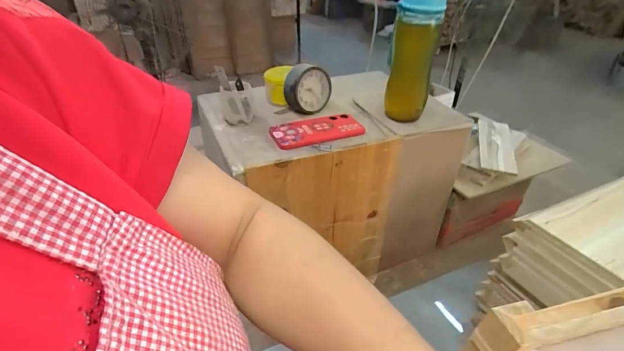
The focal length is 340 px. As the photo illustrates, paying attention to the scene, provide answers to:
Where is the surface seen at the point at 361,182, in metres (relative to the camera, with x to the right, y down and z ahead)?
(0.089, 0.012, 0.616)

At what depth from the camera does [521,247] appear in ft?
1.824

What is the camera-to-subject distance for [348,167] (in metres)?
0.583

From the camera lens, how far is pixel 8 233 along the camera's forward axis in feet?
0.436

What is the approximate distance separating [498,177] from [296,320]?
71.2cm

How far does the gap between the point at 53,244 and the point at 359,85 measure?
0.745 meters

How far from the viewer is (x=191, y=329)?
175mm

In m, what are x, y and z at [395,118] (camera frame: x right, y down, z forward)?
(0.166, -0.113, 0.679)

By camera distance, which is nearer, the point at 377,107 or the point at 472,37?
the point at 377,107

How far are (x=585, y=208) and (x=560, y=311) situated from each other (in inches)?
15.96

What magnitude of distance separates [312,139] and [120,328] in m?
0.478

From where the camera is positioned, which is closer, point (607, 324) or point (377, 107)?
point (607, 324)

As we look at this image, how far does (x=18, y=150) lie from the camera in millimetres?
145

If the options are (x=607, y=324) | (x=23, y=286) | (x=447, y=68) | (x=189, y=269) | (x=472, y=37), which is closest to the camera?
(x=23, y=286)

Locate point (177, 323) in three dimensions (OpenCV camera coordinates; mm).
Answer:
(-67, 74, 170)

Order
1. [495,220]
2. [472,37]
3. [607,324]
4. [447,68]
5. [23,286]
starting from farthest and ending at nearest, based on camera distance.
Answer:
[447,68] > [472,37] > [495,220] > [607,324] > [23,286]

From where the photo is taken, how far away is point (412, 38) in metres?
0.584

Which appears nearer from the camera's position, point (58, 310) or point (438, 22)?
point (58, 310)

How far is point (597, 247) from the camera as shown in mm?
497

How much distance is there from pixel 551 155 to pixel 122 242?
3.168 ft

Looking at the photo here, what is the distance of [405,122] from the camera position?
25.96 inches

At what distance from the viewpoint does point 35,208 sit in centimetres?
14.4

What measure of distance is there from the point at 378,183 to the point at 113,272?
0.528 meters
